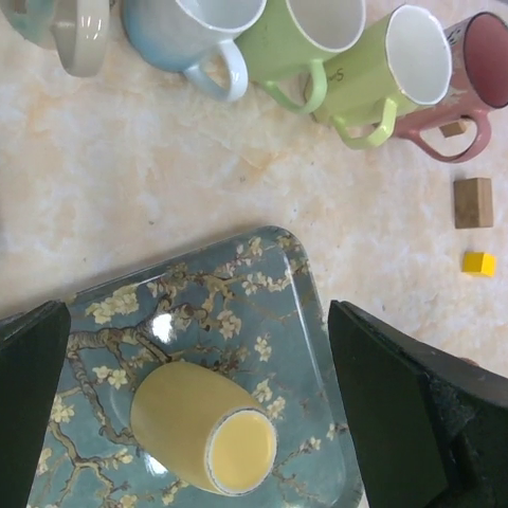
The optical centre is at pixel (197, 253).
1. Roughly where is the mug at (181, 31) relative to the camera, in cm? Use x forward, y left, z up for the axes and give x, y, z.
32.3, 1.1, 15.8
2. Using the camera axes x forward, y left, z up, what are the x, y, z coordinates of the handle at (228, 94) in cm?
34.6, -2.4, 12.1
